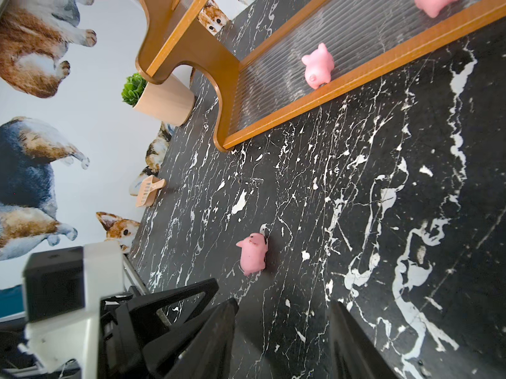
What horizontal-and-vertical displacement aligns the gripper with the pink pig toy at (318, 62) (inches)? Leave out the unit. Use signs: + is right and down.

+1.6, -4.1

